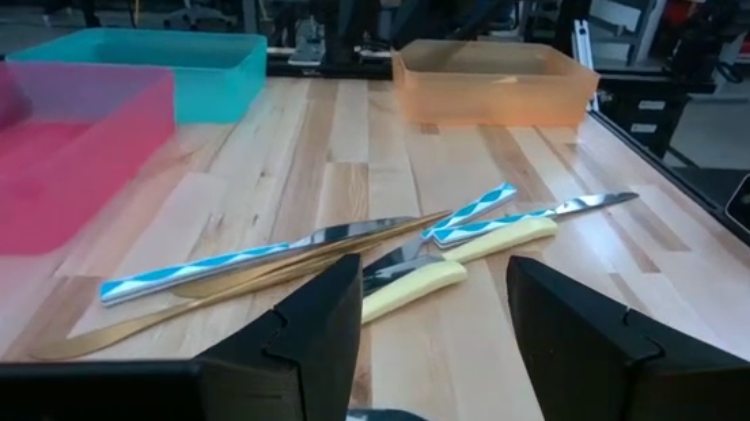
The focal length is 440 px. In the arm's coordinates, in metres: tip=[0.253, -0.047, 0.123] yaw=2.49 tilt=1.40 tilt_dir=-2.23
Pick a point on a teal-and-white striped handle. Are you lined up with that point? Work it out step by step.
Teal-and-white striped handle: pixel (503, 193)
Going straight down, the gripper lands: below the picture
Offset right in the picture ≈ 0.095 m
Offset up in the picture ≈ 0.263 m
Picture right, in the arm's axes = (cos(yaw), sin(yaw)) = (cos(2.49), sin(2.49)) = (-0.795, 0.606)
Picture up, in the arm's axes = (-sin(yaw), cos(yaw)) = (-0.606, -0.795)
Move = offset right × picture right + offset up × picture up = 0.095 × (-0.795, 0.606) + 0.263 × (-0.606, -0.795) = (-0.235, -0.152) m
New position = tip + move = (0.253, -0.047) + (-0.235, -0.152) = (0.018, -0.199) m
Distance to move = √((-0.235)² + (-0.152)²) = 0.280 m
Lined up (within 0.02 m)? 0.280 ≥ 0.02, so no
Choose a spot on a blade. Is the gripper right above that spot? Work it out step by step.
Blade: pixel (590, 201)
Going straight down, the gripper lands: below the picture
Offset right in the picture ≈ 0.177 m
Offset up in the picture ≈ 0.264 m
Picture right, in the arm's axes = (cos(yaw), sin(yaw)) = (cos(2.49), sin(2.49)) = (-0.795, 0.606)
Picture up, in the arm's axes = (-sin(yaw), cos(yaw)) = (-0.606, -0.795)
Move = offset right × picture right + offset up × picture up = 0.177 × (-0.795, 0.606) + 0.264 × (-0.606, -0.795) = (-0.301, -0.103) m
New position = tip + move = (0.253, -0.047) + (-0.301, -0.103) = (-0.048, -0.150) m
Distance to move = √((-0.301)² + (-0.103)²) = 0.318 m
Lined up (within 0.02 m)? 0.318 ≥ 0.02, so no
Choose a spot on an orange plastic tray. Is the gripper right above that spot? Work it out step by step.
Orange plastic tray: pixel (469, 83)
Going straight down, the gripper lands: below the picture
Offset right in the picture ≈ 0.081 m
Offset up in the picture ≈ 0.433 m
Picture right, in the arm's axes = (cos(yaw), sin(yaw)) = (cos(2.49), sin(2.49)) = (-0.795, 0.606)
Picture up, in the arm's axes = (-sin(yaw), cos(yaw)) = (-0.606, -0.795)
Move = offset right × picture right + offset up × picture up = 0.081 × (-0.795, 0.606) + 0.433 × (-0.606, -0.795) = (-0.327, -0.295) m
New position = tip + move = (0.253, -0.047) + (-0.327, -0.295) = (-0.074, -0.342) m
Distance to move = √((-0.327)² + (-0.295)²) = 0.440 m
Lined up (within 0.02 m)? 0.440 ≥ 0.02, so no
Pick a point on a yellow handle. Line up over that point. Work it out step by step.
Yellow handle: pixel (530, 228)
Going straight down, the gripper lands: below the picture
Offset right in the picture ≈ 0.104 m
Offset up in the picture ≈ 0.203 m
Picture right, in the arm's axes = (cos(yaw), sin(yaw)) = (cos(2.49), sin(2.49)) = (-0.795, 0.606)
Picture up, in the arm's axes = (-sin(yaw), cos(yaw)) = (-0.606, -0.795)
Move = offset right × picture right + offset up × picture up = 0.104 × (-0.795, 0.606) + 0.203 × (-0.606, -0.795) = (-0.206, -0.098) m
New position = tip + move = (0.253, -0.047) + (-0.206, -0.098) = (0.047, -0.145) m
Distance to move = √((-0.206)² + (-0.098)²) = 0.228 m
Lined up to begin with (within 0.02 m)? 0.228 ≥ 0.02, so no
